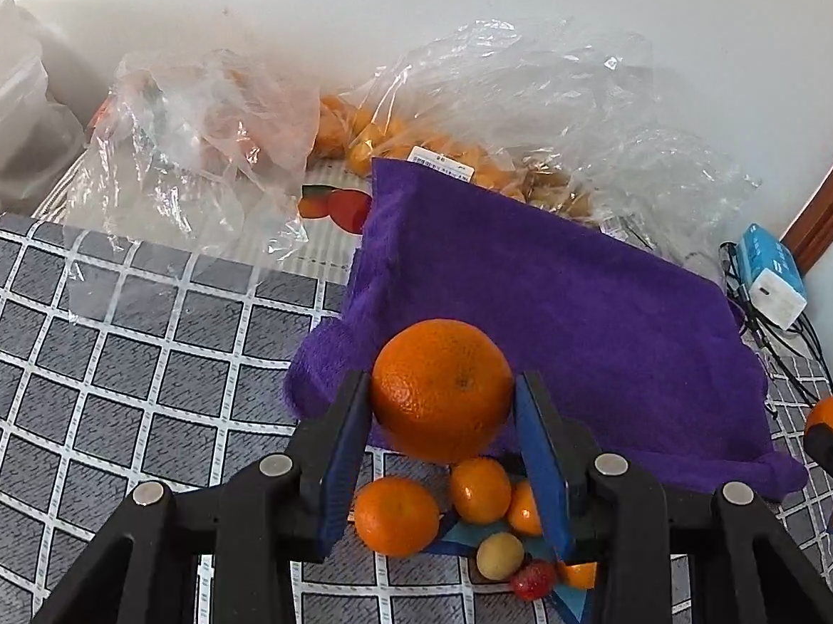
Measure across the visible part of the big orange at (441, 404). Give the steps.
Real size ≈ 4.0 cm
Edges: (441, 319), (441, 463)
Size in pixels = 463 − 319 = 144 px
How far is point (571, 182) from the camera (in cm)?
40.3
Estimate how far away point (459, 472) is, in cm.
20.3
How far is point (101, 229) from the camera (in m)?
0.220
